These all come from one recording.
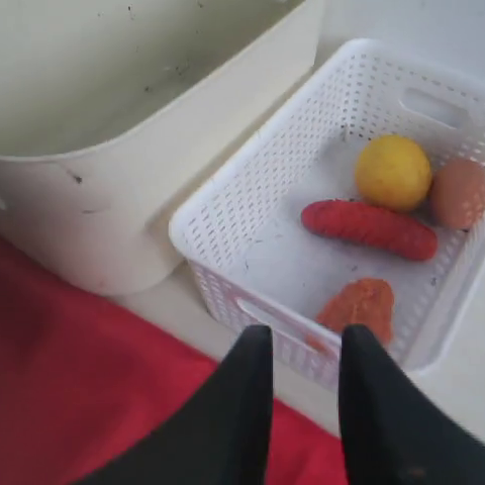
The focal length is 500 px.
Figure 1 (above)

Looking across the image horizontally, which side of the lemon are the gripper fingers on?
left
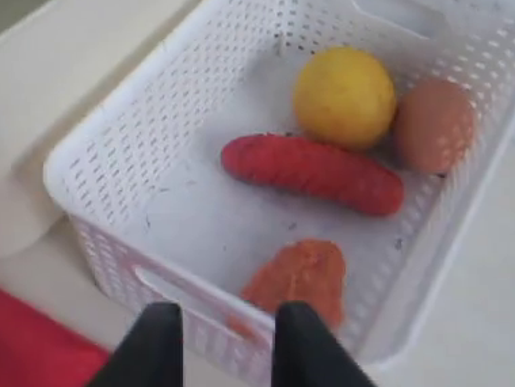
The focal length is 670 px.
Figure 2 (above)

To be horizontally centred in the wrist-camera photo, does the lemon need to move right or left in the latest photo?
left
